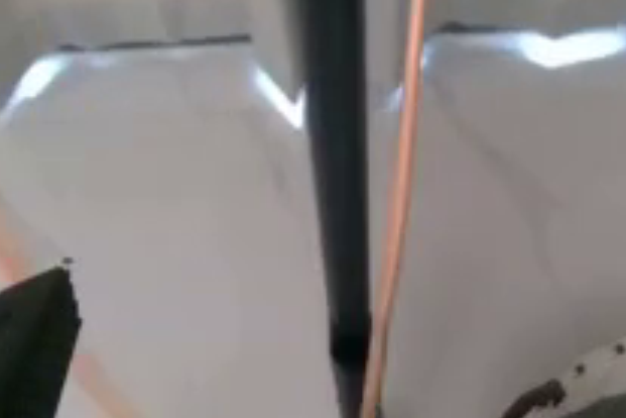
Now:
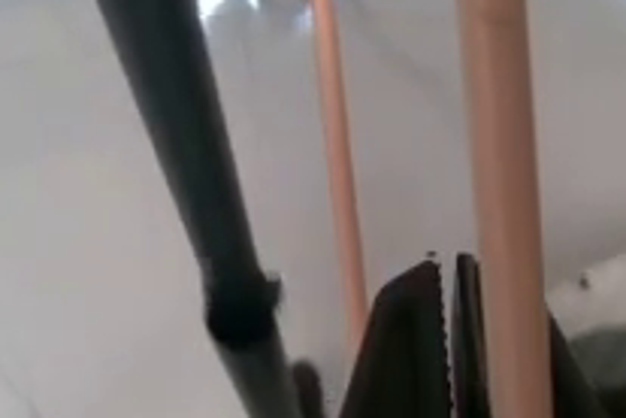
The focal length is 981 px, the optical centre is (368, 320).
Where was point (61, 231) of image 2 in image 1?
[165, 269]
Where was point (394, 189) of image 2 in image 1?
[462, 255]
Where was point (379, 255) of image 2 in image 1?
[444, 314]
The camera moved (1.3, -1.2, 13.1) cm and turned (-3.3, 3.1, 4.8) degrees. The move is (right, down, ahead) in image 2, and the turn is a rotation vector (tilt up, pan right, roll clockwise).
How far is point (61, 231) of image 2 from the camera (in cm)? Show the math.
Same point in image 1: (165, 269)
Lens distortion: small
Corrected for the turn = (165, 269) rotated by (3.3, -3.1, -4.8) degrees = (102, 231)
Parallax in x = 102 - 61 = 41 px
Pixels from centre = 102 - 368 = -266 px
Depth = (focal length * move right - pixels from centre * move ahead) / parallax = (981 * 1.3 - (-266) * 13.1) / 41 = (1275.3 - (-3484.6)) / 41 = 4759.9 / 41 = 116.1 cm
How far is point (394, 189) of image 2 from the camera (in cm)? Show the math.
Same point in image 1: (462, 255)
Lens distortion: small
Corrected for the turn = (462, 255) rotated by (3.3, -3.1, -4.8) degrees = (401, 193)
Parallax in x = 401 - 394 = 7 px, too small to triangulate
Depth by eye ~ 117.5 cm
